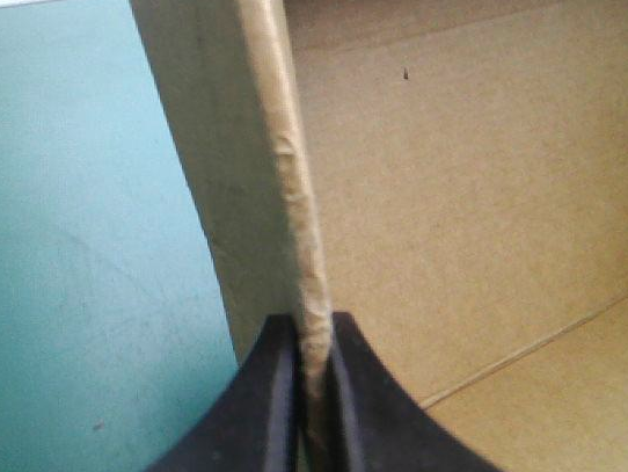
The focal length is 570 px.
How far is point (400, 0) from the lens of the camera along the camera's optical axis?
209 millimetres

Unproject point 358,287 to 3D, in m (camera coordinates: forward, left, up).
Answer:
(0.219, -0.017, -0.019)

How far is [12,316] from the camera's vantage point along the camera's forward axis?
0.388 m

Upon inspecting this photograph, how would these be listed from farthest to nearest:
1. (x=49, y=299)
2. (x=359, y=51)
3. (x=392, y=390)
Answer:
1. (x=49, y=299)
2. (x=359, y=51)
3. (x=392, y=390)

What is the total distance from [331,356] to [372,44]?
14.2cm

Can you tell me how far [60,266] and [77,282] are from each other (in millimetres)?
17

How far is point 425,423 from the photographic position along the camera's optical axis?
0.255 ft

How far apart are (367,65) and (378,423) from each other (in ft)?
0.514

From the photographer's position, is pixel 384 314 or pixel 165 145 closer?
pixel 384 314

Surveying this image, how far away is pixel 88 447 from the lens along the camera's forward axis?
368 millimetres

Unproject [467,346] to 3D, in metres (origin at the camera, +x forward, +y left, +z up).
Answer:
(0.242, -0.063, -0.045)

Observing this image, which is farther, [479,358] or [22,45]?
[22,45]

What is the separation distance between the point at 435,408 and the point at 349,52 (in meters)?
0.143

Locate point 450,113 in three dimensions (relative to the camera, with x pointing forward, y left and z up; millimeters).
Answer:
(223, -53, 48)

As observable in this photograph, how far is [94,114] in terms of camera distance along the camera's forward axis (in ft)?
1.530

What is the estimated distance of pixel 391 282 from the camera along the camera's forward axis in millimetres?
224

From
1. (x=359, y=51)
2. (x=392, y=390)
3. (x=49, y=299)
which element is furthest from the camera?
(x=49, y=299)

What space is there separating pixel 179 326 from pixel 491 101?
0.910 feet

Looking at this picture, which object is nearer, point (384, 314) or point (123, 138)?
point (384, 314)

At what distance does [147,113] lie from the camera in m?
0.481

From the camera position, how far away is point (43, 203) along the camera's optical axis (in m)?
0.424

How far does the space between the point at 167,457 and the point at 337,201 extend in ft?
0.482

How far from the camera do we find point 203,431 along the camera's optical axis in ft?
0.252
